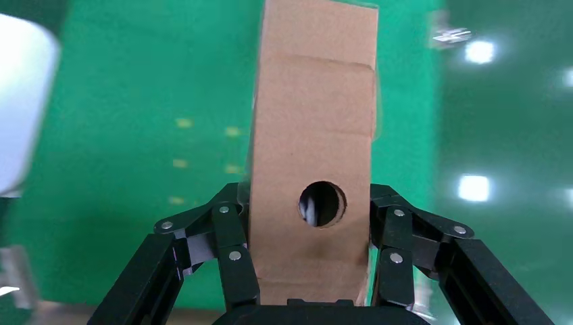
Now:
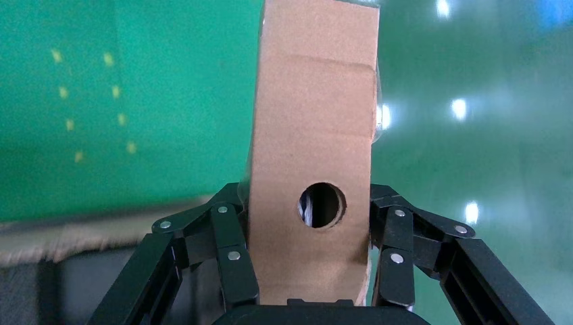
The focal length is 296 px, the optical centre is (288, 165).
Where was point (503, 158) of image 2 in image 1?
out of view
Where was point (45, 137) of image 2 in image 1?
[152, 211]
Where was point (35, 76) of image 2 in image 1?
[160, 145]
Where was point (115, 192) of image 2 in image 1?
[207, 289]
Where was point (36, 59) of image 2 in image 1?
[166, 126]
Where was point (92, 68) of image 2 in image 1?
[216, 141]
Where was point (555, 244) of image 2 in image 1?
out of view
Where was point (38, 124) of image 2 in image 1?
[150, 197]
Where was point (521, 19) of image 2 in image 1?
out of view
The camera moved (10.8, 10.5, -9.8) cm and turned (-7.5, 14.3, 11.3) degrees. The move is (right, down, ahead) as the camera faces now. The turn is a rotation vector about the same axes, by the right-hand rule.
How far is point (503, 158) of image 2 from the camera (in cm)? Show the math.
In image 1: out of view, so can't triangulate
Estimated depth ≈ 81.6 cm
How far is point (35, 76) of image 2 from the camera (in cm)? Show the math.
In image 1: (160, 145)
Lens distortion: small
Corrected for the turn = (160, 145) rotated by (7.5, -14.3, -11.3) degrees = (51, 137)
Disparity in y = 137 - 76 = 61 px
Pixels from centre = 137 - 165 = -28 px
Depth = (focal length × move down - pixels from centre × move ahead) / disparity = (296 × 10.5 - (-28) × (-9.8)) / 61 = (3108 - 274.4) / 61 = 2833.6 / 61 = 46.5 cm
